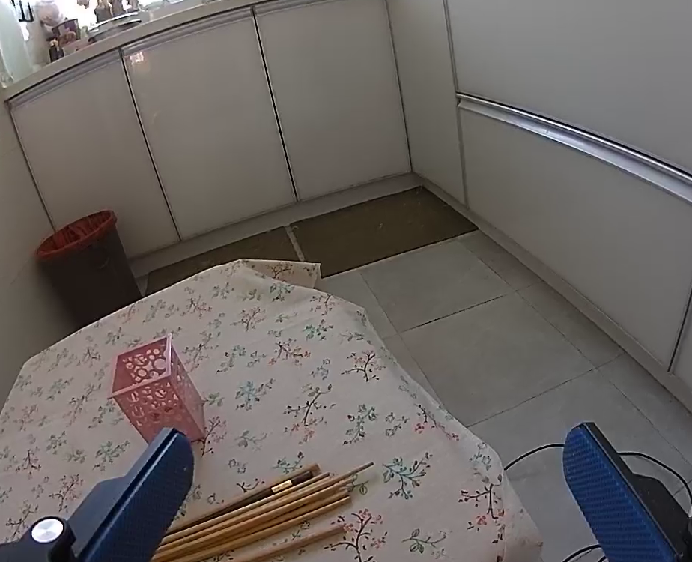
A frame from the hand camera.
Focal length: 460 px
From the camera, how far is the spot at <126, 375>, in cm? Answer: 47.6 cm.
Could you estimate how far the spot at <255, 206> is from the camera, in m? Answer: It's 1.461 m away.
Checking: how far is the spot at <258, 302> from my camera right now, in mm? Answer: I'd say 698 mm.
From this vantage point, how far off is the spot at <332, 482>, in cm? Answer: I'd say 40.1 cm.
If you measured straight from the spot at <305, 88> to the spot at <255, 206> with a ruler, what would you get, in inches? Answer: ~16.0 in
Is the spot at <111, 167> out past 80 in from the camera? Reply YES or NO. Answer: NO
